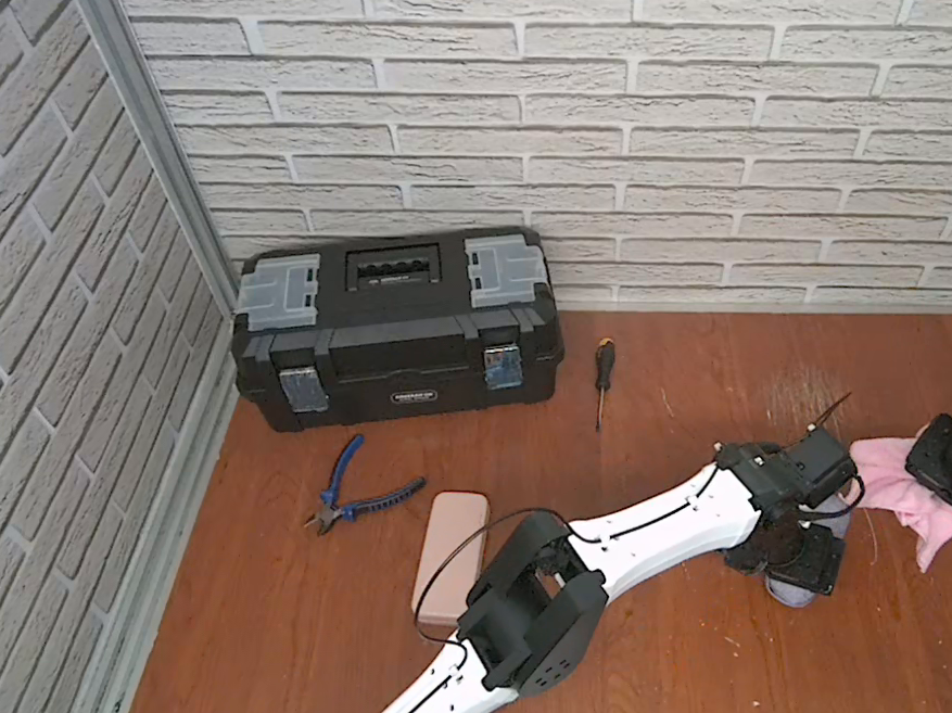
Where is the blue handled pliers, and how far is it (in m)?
(331, 510), 0.984 m
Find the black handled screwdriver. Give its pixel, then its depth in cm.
(603, 364), 114.2 cm
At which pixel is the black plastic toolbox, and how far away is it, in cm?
(460, 321), 97.4 cm
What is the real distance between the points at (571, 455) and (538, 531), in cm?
44.3
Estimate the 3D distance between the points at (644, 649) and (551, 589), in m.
0.29
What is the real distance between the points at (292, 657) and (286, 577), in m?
0.10
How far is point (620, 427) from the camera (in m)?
1.10
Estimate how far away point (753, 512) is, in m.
0.68
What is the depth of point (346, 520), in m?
0.99
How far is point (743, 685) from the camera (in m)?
0.87
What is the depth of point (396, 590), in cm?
93.6
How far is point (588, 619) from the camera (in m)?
0.57
